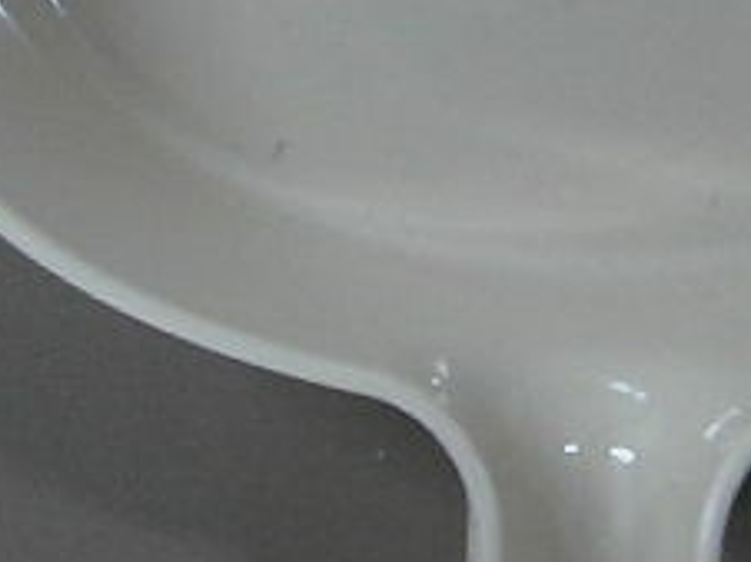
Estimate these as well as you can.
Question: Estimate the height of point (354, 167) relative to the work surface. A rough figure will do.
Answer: roughly 0 cm

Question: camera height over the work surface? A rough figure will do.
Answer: roughly 24 cm

